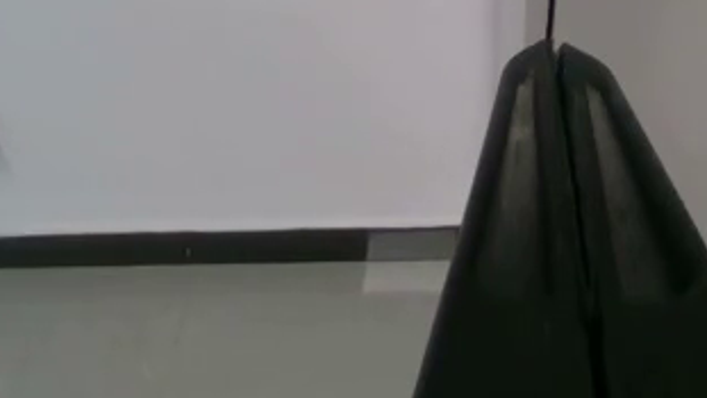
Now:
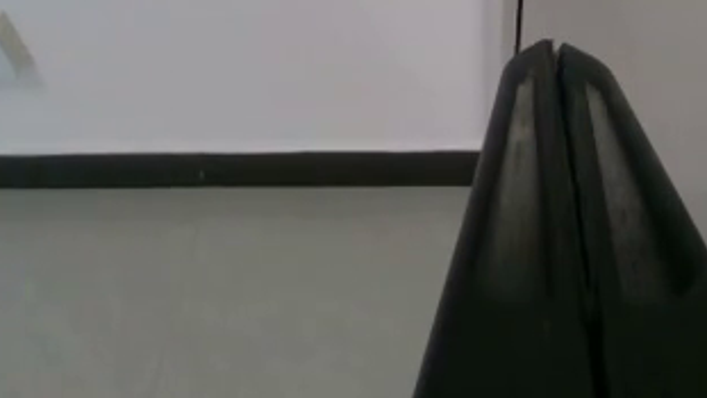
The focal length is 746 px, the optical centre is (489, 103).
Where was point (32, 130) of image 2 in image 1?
[1, 212]
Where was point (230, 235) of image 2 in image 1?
[218, 320]
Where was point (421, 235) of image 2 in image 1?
[426, 318]
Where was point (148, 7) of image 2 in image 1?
[119, 89]
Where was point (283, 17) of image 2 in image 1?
[269, 96]
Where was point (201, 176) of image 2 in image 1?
[186, 255]
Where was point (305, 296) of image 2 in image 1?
[300, 392]
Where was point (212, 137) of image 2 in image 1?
[197, 216]
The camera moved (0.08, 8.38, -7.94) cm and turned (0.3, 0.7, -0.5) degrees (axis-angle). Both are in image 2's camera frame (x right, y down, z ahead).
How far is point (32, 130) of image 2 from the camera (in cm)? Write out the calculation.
Same point in image 1: (1, 212)
Lens distortion: small
Corrected for the turn = (1, 212) rotated by (-0.3, -0.7, 0.5) degrees = (-13, 213)
Shift in y = 213 - 130 = 83 px
Pixels from centre = 213 - 103 = 110 px
Depth = (focal length * move down - pixels from centre * move ahead) / shift = (746 * 8.38 - 110 * (-7.94)) / 83 = (6251.48 - (-873.4)) / 83 = 7124.88 / 83 = 85.8 cm
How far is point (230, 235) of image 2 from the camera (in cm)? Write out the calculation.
Same point in image 1: (218, 320)
Lens distortion: small
Corrected for the turn = (218, 320) rotated by (-0.3, -0.7, 0.5) degrees = (205, 323)
Shift in y = 323 - 235 = 88 px
Pixels from centre = 323 - 103 = 220 px
Depth = (focal length * move down - pixels from centre * move ahead) / shift = (746 * 8.38 - 220 * (-7.94)) / 88 = (6251.48 - (-1746.8)) / 88 = 7998.28 / 88 = 90.9 cm
